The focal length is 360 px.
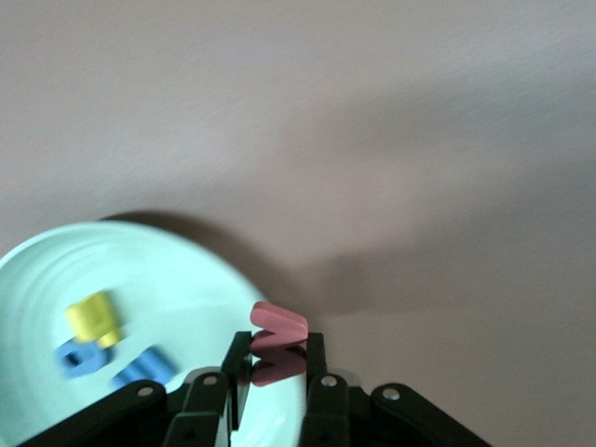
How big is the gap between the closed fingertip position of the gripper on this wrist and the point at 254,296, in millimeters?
38

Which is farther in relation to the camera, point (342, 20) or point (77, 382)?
point (77, 382)

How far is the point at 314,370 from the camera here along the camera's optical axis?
0.127 m

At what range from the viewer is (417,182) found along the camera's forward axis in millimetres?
193

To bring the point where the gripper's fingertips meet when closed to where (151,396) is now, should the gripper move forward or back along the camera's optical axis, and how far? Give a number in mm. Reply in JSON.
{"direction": "back", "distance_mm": 57}

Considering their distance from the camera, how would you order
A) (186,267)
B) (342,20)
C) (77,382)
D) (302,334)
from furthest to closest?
(77,382) → (186,267) → (342,20) → (302,334)

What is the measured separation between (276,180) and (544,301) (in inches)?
6.53

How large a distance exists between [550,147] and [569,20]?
0.059 meters

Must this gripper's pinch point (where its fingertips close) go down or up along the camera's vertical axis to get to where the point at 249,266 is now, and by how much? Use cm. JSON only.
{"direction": "up", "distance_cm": 3.9}

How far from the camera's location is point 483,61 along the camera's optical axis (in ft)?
0.582

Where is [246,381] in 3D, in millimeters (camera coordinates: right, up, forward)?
(-22, -62, 144)

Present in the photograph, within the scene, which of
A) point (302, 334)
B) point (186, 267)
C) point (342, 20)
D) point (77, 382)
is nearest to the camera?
point (302, 334)

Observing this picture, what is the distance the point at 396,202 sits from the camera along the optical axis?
19.6 cm

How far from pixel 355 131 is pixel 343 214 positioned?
4.5 cm

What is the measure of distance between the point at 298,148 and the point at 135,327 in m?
0.147

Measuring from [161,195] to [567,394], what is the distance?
0.267 m

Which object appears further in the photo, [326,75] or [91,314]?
[91,314]

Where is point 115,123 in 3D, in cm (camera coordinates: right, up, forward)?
(-10.3, 5.8, 19.9)

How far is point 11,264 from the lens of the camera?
0.651 ft

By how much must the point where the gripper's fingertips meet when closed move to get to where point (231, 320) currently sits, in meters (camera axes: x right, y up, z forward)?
(-0.030, 0.008, 0.046)

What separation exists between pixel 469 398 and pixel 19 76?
321 mm

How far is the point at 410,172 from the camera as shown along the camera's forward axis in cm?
19.2

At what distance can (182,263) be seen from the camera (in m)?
0.198

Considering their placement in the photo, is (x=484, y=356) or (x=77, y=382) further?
(x=77, y=382)

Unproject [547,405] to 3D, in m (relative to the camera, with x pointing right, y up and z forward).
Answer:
(0.149, -0.108, 0.217)

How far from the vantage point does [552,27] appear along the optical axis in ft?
0.563

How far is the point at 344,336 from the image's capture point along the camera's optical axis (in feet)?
0.712
